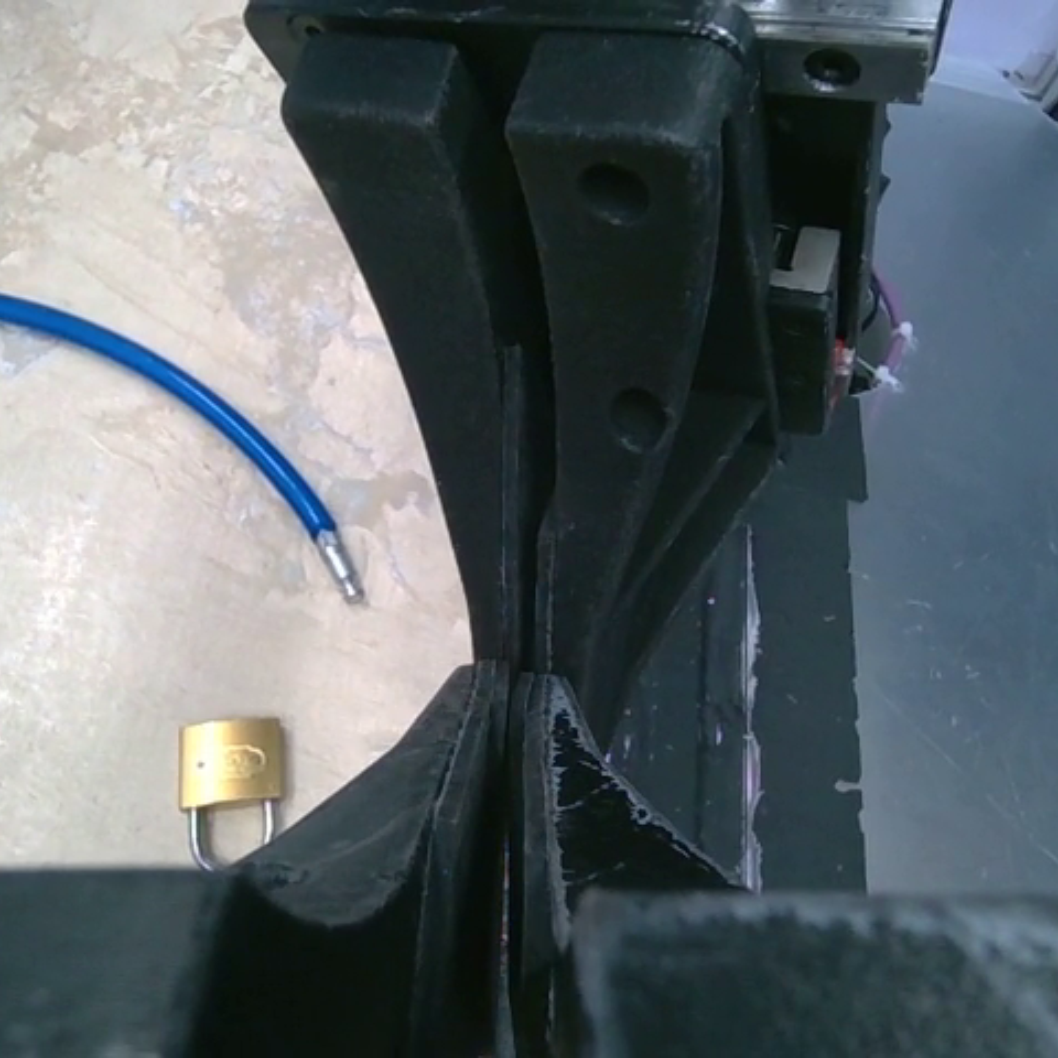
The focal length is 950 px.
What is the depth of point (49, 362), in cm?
43.1
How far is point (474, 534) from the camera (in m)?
0.14
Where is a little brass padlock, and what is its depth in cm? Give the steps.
Location: (232, 763)
Edges: (179, 791), (285, 791)
Size in the image = 285 − 179 = 106 px
True size ≈ 3.8 cm
Distance from the camera = focal length × true size / size in the image = 950 × 3.8 / 106 = 34.1 cm
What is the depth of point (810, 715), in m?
0.41
